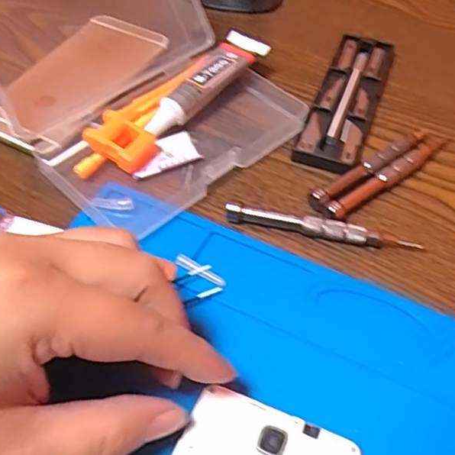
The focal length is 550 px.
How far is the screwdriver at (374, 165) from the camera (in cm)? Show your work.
Opposite edges: (310, 205), (420, 130)
Real size across the view ≈ 7.8 cm
Size in pixels = √((420 - 310)² + (205 - 130)²) = 133 px
Distance = focal length × real size / size in pixels = 550 × 7.8 / 133 = 32.3 cm
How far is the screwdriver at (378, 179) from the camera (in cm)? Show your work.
Opposite edges: (327, 217), (446, 139)
Real size across the view ≈ 8.2 cm
Size in pixels = √((446 - 327)² + (217 - 139)²) = 142 px
Distance = focal length × real size / size in pixels = 550 × 8.2 / 142 = 31.8 cm
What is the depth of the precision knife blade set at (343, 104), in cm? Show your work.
Opposite edges: (368, 38), (320, 169)
Real size across the view ≈ 9.1 cm
Size in pixels = √((368 - 320)² + (169 - 38)²) = 140 px
Distance = focal length × real size / size in pixels = 550 × 9.1 / 140 = 35.8 cm
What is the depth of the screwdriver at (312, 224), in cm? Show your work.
Opposite edges: (226, 210), (423, 247)
Real size across the view ≈ 10.7 cm
Size in pixels = √((423 - 226)² + (247 - 210)²) = 200 px
Distance = focal length × real size / size in pixels = 550 × 10.7 / 200 = 29.4 cm
